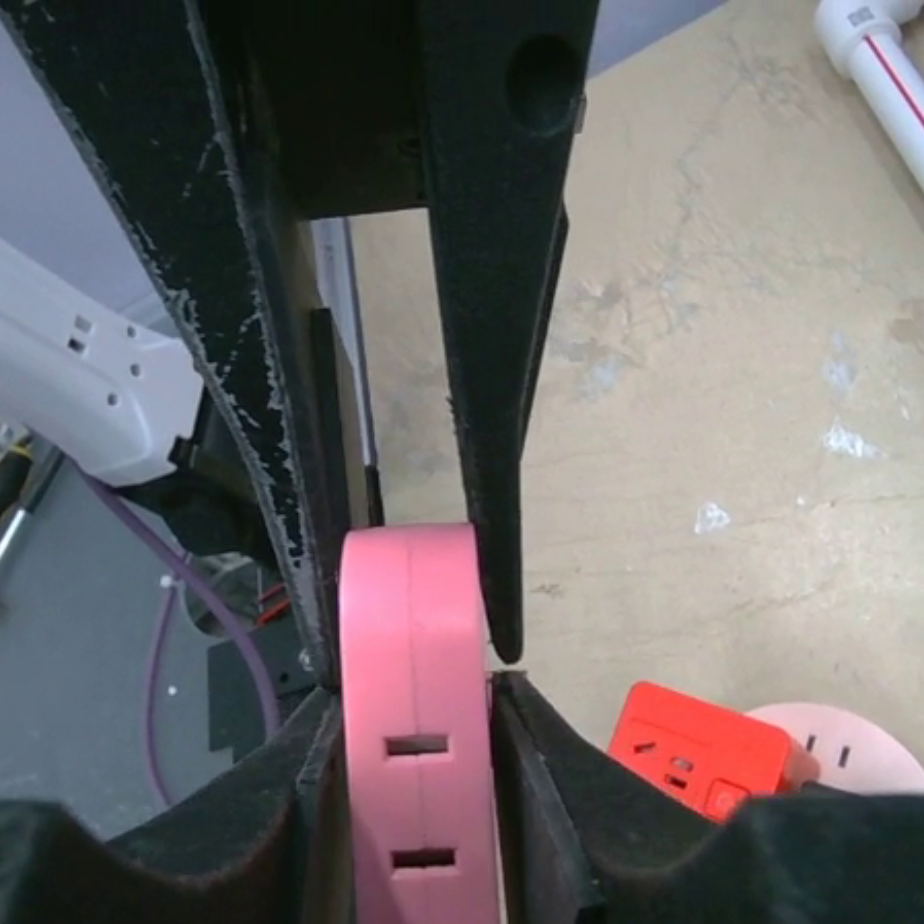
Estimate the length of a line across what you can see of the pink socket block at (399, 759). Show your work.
True size ≈ 1.6 cm
Edge pixels: (346, 762), (488, 754)
Size in the image = √((488 - 346)² + (762 - 754)²) = 142 px
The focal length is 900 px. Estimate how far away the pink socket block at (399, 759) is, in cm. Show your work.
Depth = focal length · true size / size in the image = 900 · 1.6 / 142 = 10.1 cm
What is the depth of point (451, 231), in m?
0.100
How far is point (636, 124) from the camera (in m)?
0.560
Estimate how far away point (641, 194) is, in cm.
53.4
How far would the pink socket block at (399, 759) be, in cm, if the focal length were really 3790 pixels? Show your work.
Depth = focal length · true size / size in the image = 3790 · 1.6 / 142 = 42.7 cm
